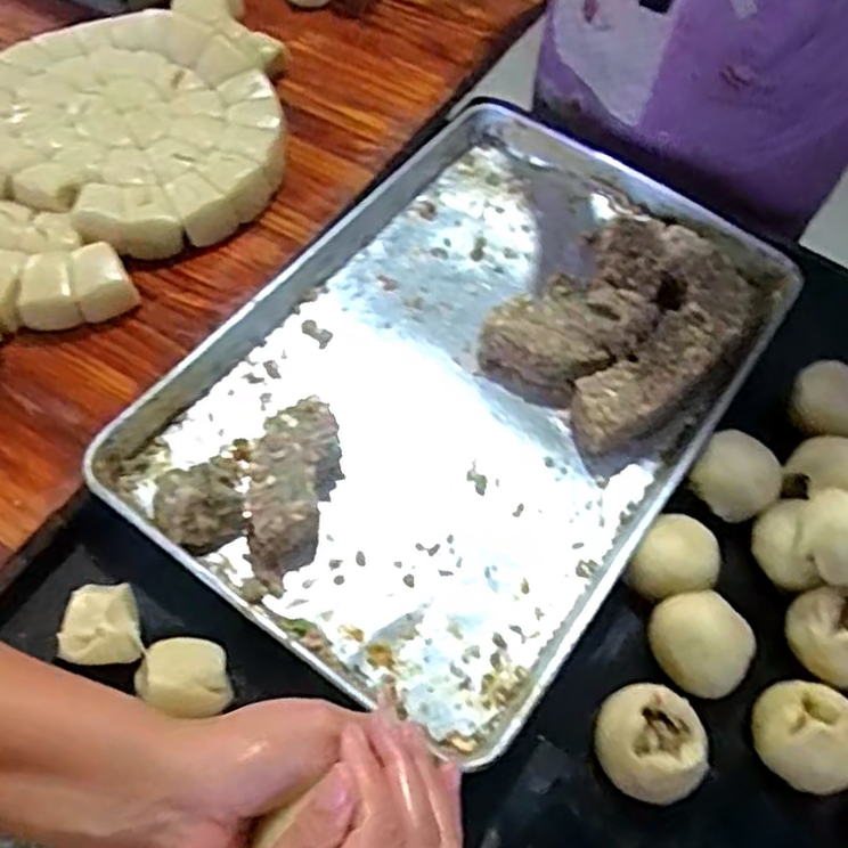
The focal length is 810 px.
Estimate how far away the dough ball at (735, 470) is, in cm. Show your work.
Endpoints: (702, 453), (775, 501)
Real span ≈ 7.7 cm
Span in the image = √((775 - 702)² + (501 - 453)²) = 87 px
Depth = focal length × real span / span in the image = 810 × 7.7 / 87 = 71.7 cm
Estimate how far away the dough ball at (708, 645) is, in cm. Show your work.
Endpoints: (705, 590), (705, 699)
Real span ≈ 8.5 cm
Span in the image = 699 - 590 = 109 px
Depth = focal length × real span / span in the image = 810 × 8.5 / 109 = 63.2 cm
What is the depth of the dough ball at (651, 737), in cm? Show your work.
Endpoints: (650, 683), (650, 804)
Real span ≈ 8.8 cm
Span in the image = 804 - 683 = 121 px
Depth = focal length × real span / span in the image = 810 × 8.8 / 121 = 58.9 cm
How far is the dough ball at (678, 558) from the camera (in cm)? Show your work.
Endpoints: (628, 564), (721, 564)
Real span ≈ 7.7 cm
Span in the image = 721 - 628 = 93 px
Depth = focal length × real span / span in the image = 810 × 7.7 / 93 = 67.1 cm
